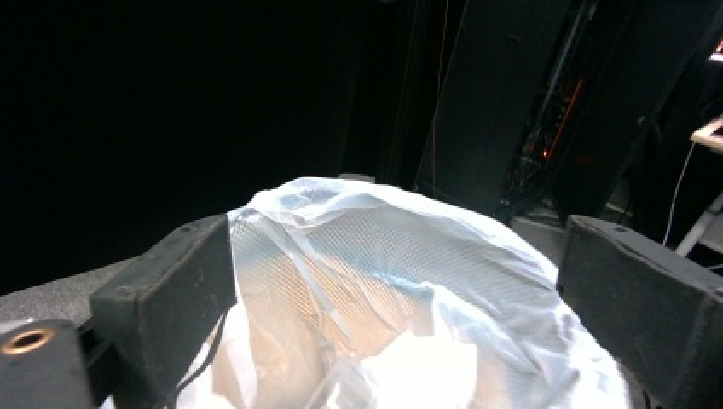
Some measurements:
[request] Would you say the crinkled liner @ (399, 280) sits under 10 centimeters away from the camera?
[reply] no
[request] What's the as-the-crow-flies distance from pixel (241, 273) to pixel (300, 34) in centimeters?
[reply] 112 centimeters
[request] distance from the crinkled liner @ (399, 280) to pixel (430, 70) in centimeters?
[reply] 142 centimeters
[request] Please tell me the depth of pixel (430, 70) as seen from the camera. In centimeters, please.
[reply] 155 centimeters
